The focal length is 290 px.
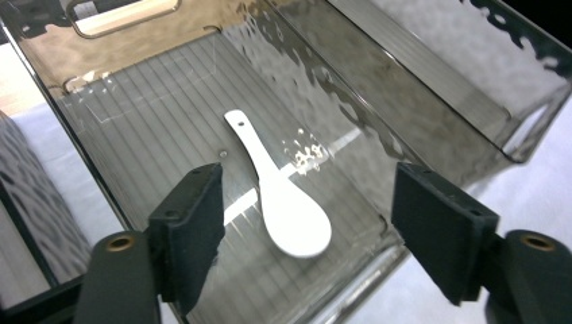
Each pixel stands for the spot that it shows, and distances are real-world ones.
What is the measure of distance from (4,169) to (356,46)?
0.232m

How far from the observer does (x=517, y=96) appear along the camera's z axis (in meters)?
0.299

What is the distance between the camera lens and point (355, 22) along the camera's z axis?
341 millimetres

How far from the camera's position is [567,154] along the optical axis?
0.306m

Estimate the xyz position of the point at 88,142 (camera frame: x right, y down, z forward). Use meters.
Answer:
(-0.149, -0.015, 0.220)

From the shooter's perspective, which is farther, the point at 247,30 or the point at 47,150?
the point at 247,30

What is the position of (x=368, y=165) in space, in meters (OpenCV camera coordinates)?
(0.061, 0.002, 0.216)

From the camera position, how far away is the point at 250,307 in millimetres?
193

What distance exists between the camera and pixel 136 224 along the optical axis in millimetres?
201

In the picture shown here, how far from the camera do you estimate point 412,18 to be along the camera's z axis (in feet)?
1.101

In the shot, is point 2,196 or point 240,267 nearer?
point 2,196

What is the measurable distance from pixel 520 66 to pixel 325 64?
8.71 inches

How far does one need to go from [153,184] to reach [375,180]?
16.5cm

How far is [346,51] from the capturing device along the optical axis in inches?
9.41

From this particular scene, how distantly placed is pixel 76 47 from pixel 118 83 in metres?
0.037

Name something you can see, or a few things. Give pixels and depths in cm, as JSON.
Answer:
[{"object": "white spoon", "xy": [283, 196], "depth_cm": 21.6}]

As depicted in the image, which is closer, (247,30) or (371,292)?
(371,292)

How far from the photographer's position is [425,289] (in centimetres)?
22.0
